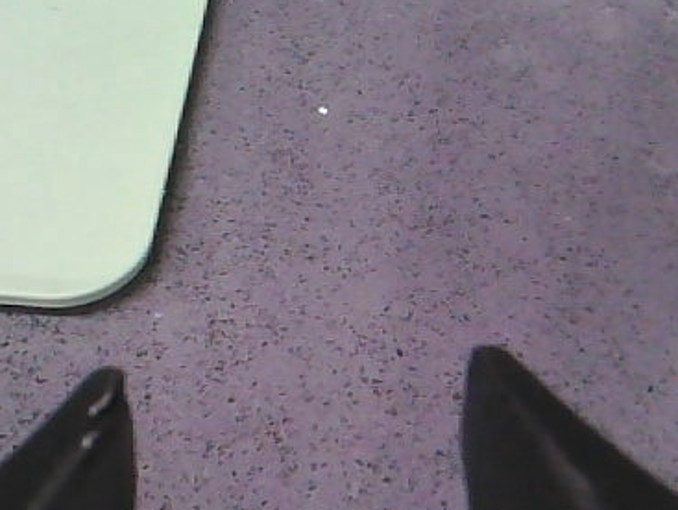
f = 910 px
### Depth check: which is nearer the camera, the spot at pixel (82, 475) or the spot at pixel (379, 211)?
That would be the spot at pixel (82, 475).

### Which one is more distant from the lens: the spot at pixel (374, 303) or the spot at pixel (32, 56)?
That would be the spot at pixel (32, 56).

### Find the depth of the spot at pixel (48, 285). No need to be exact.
Around 14 inches.

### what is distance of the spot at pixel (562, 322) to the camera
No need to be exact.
It's 14 inches away.

